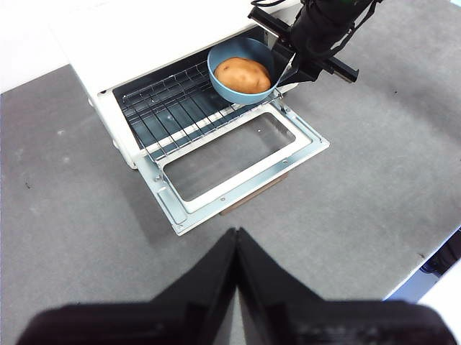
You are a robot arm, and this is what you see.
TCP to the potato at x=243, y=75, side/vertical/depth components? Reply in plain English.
In the tool frame, the potato at x=243, y=75 is offset from the fingertips by 1cm to the right, 4cm up and 42cm forward.

